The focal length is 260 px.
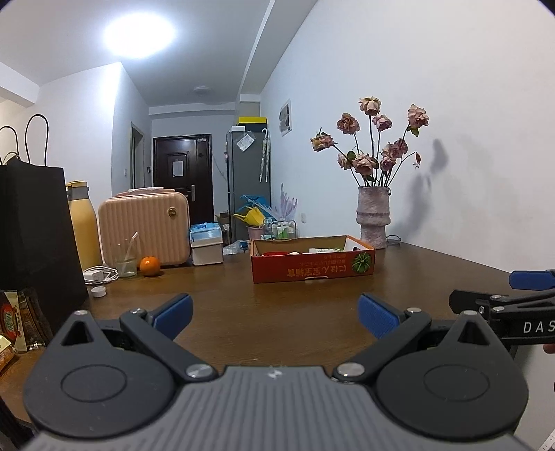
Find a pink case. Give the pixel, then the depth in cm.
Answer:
[144, 225], 72.8 cm

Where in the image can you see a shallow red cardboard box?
[312,266]

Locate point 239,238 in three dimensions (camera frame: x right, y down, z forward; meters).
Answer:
(-0.497, 0.100, 3.471)

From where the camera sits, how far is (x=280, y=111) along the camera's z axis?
275.6 cm

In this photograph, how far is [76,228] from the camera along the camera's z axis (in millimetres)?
660

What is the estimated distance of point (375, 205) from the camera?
910mm

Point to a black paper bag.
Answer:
[31, 235]

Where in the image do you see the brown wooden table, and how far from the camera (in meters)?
(277, 301), 0.528 meters

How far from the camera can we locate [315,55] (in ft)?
5.64

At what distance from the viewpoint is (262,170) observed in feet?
11.19

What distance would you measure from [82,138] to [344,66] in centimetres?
289.1

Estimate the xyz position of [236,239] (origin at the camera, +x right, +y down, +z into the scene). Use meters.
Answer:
(-0.544, 0.115, 3.496)

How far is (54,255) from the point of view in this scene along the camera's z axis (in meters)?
0.38

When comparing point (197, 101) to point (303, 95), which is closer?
point (303, 95)

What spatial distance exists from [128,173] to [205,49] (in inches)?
78.43

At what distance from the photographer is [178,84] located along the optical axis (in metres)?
3.41

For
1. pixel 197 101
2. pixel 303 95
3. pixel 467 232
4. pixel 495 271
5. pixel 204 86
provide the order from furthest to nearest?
pixel 197 101
pixel 204 86
pixel 303 95
pixel 467 232
pixel 495 271

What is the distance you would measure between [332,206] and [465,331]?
172.8 cm

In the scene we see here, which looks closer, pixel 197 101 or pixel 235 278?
pixel 235 278

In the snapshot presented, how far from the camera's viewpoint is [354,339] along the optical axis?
36.9 cm

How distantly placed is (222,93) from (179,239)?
4.07 meters
